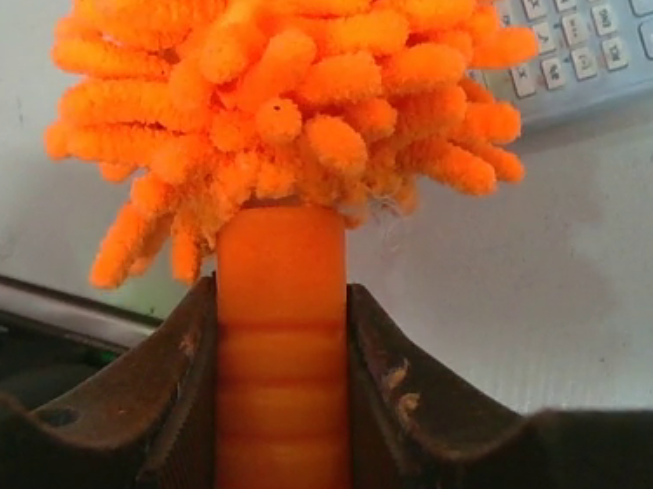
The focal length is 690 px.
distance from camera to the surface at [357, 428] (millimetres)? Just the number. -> 103
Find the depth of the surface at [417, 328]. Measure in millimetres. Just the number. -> 231
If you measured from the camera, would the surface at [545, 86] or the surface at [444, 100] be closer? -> surface at [444, 100]
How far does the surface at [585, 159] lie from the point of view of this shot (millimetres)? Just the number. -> 218
